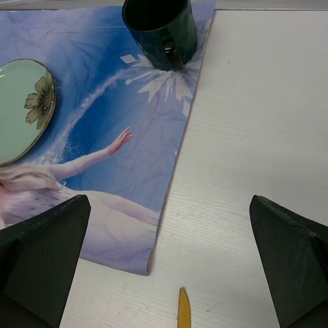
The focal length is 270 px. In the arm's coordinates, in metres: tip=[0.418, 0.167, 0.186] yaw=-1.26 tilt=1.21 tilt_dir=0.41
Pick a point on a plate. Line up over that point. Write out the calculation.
Plate: pixel (8, 111)
Going straight down, the gripper lands at: (211, 231)
Offset right in the image ≈ -0.340 m
Offset up in the image ≈ 0.209 m
Image right, in the arm's axes = (cos(yaw), sin(yaw)) = (cos(-1.26), sin(-1.26)) = (0.306, -0.952)
Image up, in the arm's axes = (-sin(yaw), cos(yaw)) = (0.952, 0.306)
Move = offset right · image right + offset up · image up = -0.340 · (0.306, -0.952) + 0.209 · (0.952, 0.306) = (0.095, 0.388) m
Goal = tip + move = (0.418, 0.167) + (0.095, 0.388) = (0.513, 0.555) m
Length of the move = √(0.095² + 0.388²) = 0.399 m
Lined up before the move (within 0.02 m)? 0.399 ≥ 0.02, so no
